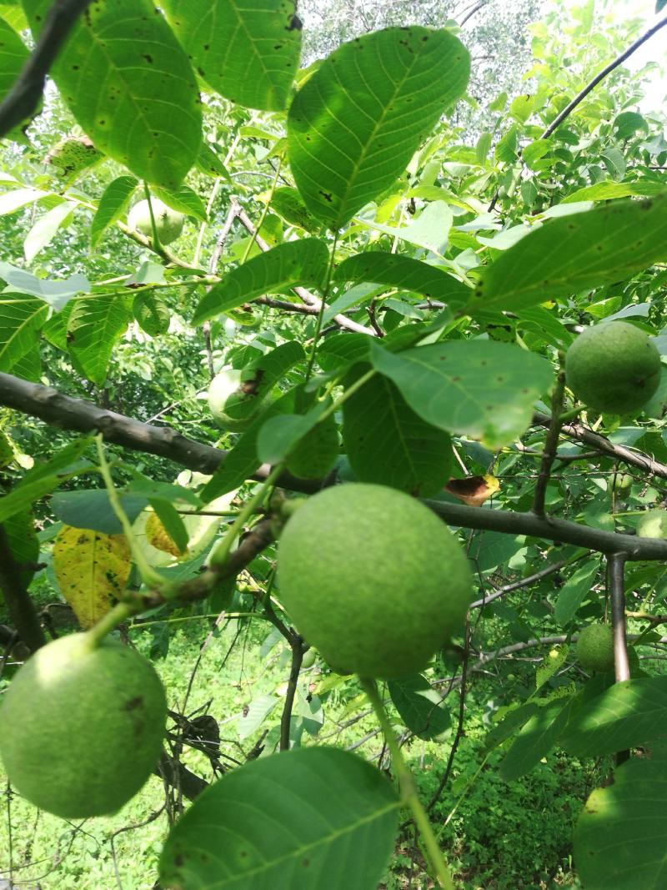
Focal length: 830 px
Going by depth from the camera, is the surface at [72, 746] the nearer one relative to the tree branch at [550, 444]?

Yes.

How far back from the lens is the thin twig at [618, 628]? I need it in centimetres. Just the number.

35.4

The yellowing leaf at [91, 570] — depth? I need it in centimetres. Just the number.

30.2

